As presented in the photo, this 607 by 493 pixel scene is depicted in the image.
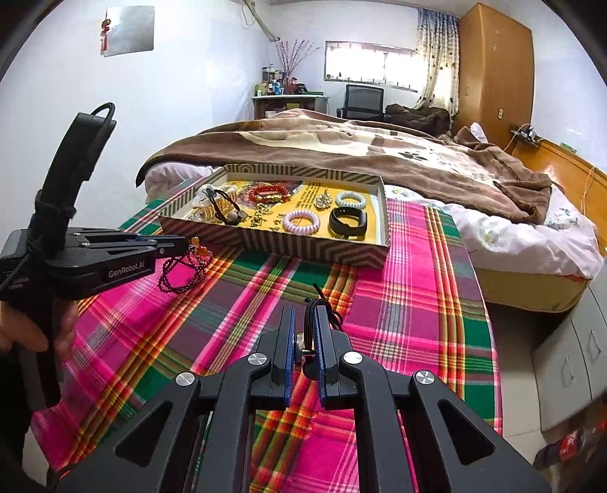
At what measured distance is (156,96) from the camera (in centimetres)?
108.6

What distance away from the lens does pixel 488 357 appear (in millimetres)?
161

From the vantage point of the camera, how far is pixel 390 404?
50mm

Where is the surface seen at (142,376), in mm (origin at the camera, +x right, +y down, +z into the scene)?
(-144, 109, 152)

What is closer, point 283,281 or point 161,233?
point 283,281

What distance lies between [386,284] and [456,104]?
2.666 m

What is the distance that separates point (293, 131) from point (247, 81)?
69.28 inches

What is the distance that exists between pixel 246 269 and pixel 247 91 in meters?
2.523

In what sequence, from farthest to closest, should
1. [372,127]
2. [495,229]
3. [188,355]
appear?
[372,127] → [495,229] → [188,355]

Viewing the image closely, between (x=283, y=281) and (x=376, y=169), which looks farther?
(x=376, y=169)

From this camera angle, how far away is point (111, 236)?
0.159m

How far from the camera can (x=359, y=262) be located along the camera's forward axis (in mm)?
265

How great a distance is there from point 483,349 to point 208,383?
247 millimetres

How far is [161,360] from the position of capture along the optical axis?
16.9 centimetres

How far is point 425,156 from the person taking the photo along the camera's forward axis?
942 millimetres

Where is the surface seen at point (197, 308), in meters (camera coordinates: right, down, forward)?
(-0.107, 0.055, 0.219)

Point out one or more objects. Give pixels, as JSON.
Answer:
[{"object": "black cord", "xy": [309, 322]}, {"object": "dark bead strand", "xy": [182, 271]}]

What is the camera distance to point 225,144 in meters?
0.787
